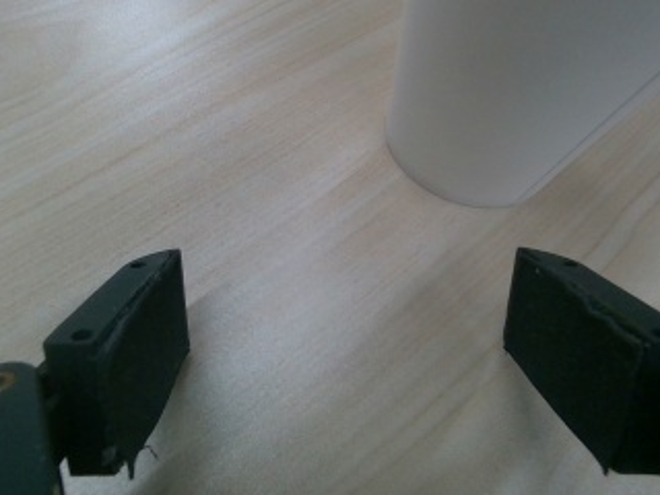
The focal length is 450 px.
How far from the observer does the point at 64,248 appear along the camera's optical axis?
0.376 feet

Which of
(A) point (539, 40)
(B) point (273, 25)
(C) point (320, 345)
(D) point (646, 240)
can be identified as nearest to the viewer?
(A) point (539, 40)

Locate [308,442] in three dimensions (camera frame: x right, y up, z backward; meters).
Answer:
(-0.005, -0.044, -0.101)

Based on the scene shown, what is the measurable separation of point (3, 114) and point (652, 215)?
20.0 centimetres

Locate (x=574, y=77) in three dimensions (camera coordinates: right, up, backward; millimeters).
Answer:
(48, 33, -90)

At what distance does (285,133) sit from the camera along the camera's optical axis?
0.466 feet

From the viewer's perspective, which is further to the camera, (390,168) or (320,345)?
(390,168)

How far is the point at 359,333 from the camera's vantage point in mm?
115

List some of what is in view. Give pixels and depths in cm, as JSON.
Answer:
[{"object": "white paper cup", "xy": [526, 93], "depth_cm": 9.7}]

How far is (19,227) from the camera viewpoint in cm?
11.5

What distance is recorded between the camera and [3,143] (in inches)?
5.01

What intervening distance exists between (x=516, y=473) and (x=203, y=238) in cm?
9.5

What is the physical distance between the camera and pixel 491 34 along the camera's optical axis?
8.9 centimetres

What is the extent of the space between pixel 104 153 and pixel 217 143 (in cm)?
3.4

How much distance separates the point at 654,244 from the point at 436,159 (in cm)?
6.8

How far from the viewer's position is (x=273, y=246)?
12.4 centimetres

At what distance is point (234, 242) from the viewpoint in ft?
0.41

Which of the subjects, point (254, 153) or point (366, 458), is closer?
point (366, 458)
